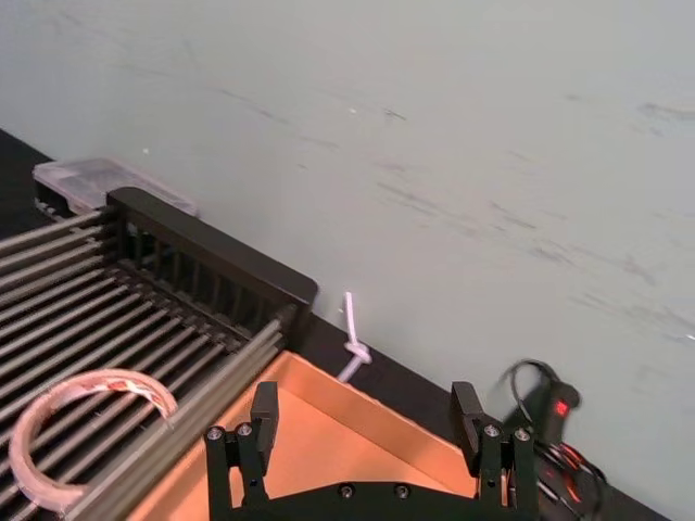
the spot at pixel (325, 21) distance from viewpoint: 13.6 in.
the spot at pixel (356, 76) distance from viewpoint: 13.8 in.
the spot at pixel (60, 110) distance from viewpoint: 21.0 in.
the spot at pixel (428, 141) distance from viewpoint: 13.6 in.
